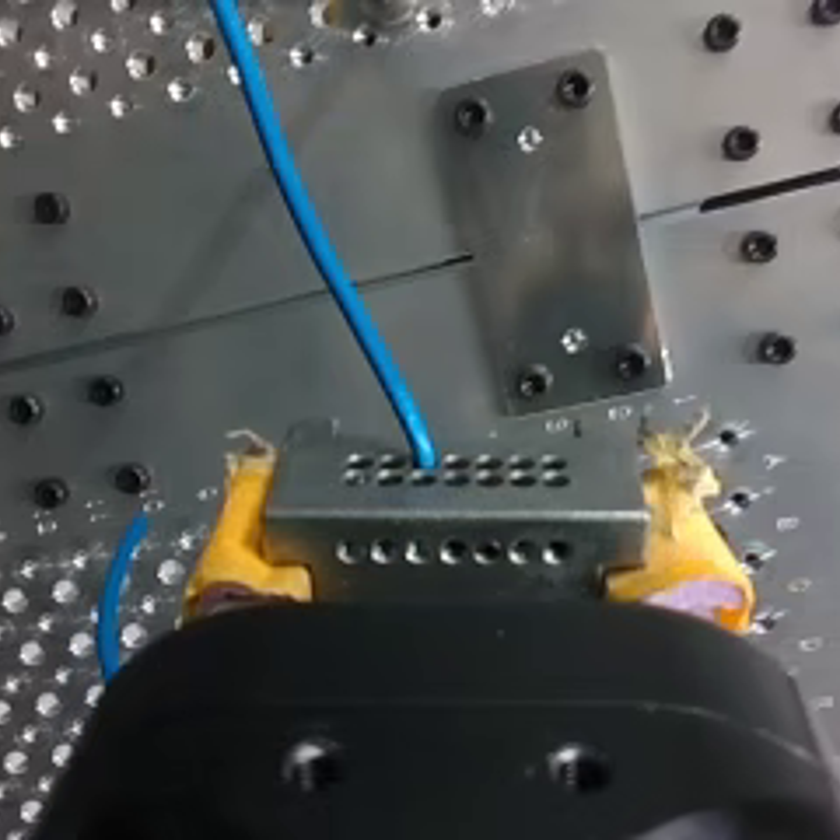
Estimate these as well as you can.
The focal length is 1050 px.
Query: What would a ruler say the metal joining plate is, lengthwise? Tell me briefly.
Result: That's around 10 centimeters.
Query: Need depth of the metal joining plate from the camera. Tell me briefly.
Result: Its depth is about 33 centimeters.
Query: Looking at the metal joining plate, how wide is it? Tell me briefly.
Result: It measures about 5 centimeters.
